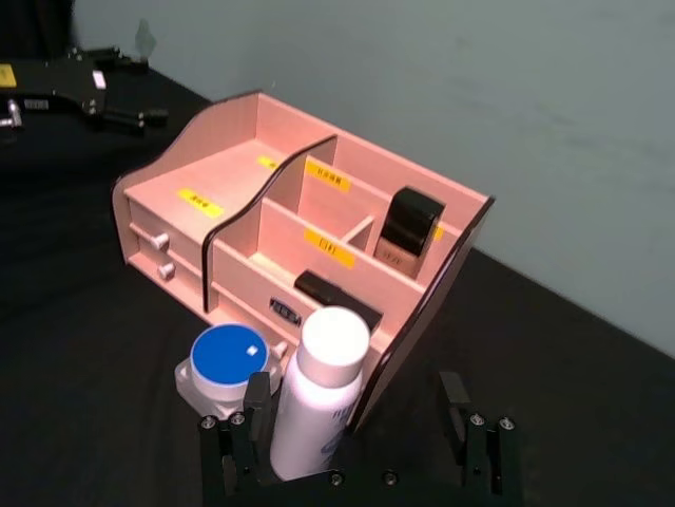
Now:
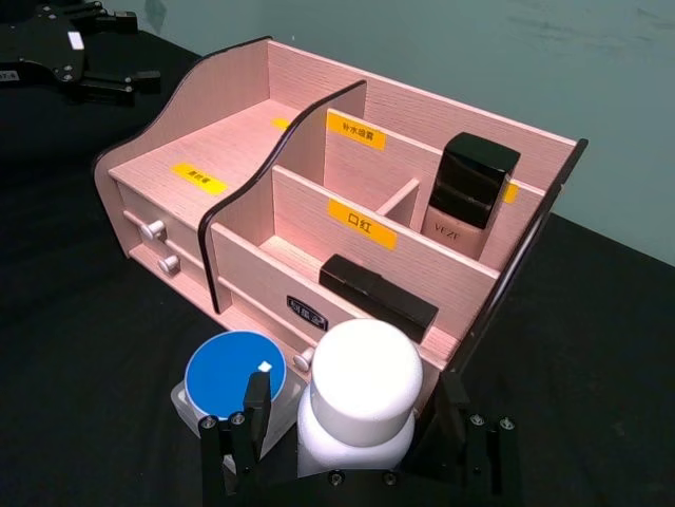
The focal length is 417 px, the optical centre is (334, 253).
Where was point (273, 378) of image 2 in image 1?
[258, 360]
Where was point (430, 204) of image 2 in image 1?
[381, 236]
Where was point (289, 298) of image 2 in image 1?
[272, 300]
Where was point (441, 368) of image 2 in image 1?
[381, 352]
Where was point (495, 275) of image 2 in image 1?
[423, 290]
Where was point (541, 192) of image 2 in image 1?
[458, 234]
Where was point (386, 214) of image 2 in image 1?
[348, 242]
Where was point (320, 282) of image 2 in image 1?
[296, 289]
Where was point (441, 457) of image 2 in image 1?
[379, 427]
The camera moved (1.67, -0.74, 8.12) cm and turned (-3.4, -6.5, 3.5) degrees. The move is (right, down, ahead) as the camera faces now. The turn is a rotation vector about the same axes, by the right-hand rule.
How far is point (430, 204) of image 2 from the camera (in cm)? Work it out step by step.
In image 1: (381, 236)
Lens distortion: small
Corrected for the turn = (381, 236) rotated by (3.4, 6.5, -3.5) degrees = (428, 206)
Shift in x = 428 - 430 = -2 px, too small to triangulate
Depth by eye ≈ 25.2 cm
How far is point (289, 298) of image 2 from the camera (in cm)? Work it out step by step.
In image 1: (272, 300)
Lens distortion: small
Corrected for the turn = (272, 300) rotated by (3.4, 6.5, -3.5) degrees = (322, 277)
Shift in x = 322 - 289 = 33 px
Pixels from centre = 322 - 334 = -12 px
Depth = (focal length × move right - pixels from centre × move ahead) / shift = (417 × 1.67 - (-12) × 8.12) / 33 = (696.39 - (-97.44)) / 33 = 793.83 / 33 = 24.1 cm
